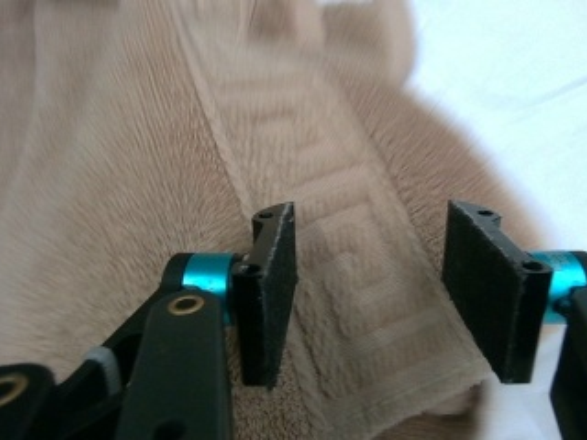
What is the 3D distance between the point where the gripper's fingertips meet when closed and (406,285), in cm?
3.2

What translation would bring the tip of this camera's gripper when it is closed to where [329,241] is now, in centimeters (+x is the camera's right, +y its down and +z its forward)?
(-0.6, 0.1, 3.4)

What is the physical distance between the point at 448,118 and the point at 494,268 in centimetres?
12.0

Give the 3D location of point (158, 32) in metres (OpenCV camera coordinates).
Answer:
(-0.063, -0.089, 0.194)

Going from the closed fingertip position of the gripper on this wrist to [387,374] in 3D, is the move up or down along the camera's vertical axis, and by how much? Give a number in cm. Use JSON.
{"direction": "down", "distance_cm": 3.7}

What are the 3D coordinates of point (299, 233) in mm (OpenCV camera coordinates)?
(3, 5, 147)

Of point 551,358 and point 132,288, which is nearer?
point 551,358

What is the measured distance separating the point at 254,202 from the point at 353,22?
0.12 metres

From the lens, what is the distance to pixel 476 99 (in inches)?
7.15

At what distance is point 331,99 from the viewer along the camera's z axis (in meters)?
0.18

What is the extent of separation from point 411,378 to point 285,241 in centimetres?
5.2

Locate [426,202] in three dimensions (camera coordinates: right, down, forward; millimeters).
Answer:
(52, -7, 152)

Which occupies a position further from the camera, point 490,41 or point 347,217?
point 490,41

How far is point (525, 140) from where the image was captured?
0.17 meters

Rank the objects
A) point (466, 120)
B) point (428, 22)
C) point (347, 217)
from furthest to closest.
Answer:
1. point (428, 22)
2. point (466, 120)
3. point (347, 217)

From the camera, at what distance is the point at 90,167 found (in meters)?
0.17

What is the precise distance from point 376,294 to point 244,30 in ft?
0.47

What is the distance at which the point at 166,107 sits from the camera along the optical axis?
0.585 feet

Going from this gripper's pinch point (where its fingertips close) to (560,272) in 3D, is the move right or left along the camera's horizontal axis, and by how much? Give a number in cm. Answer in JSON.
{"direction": "right", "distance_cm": 3.3}

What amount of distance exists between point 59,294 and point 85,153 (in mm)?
65

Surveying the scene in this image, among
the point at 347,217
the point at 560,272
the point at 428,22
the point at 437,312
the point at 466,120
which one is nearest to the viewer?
the point at 560,272

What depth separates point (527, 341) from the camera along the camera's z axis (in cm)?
7.1

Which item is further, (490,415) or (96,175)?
(96,175)

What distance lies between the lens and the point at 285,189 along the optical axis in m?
0.16

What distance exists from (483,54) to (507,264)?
0.16 m

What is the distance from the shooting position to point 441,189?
15.6 centimetres

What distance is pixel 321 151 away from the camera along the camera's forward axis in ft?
0.54
